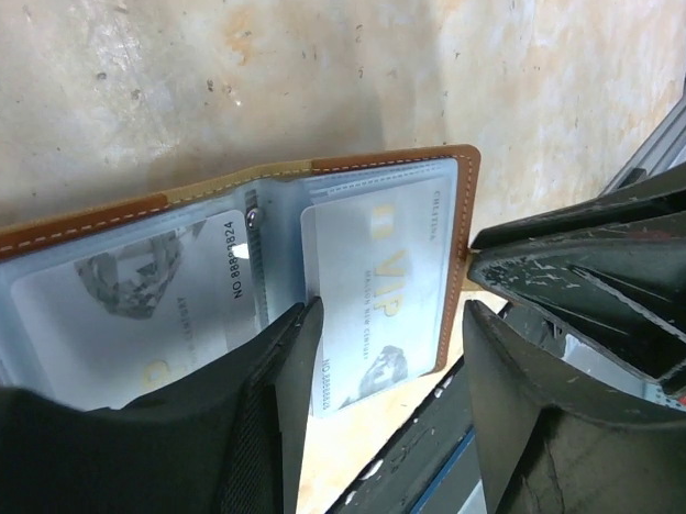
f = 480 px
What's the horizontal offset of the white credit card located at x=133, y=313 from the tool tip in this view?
6.3 centimetres left
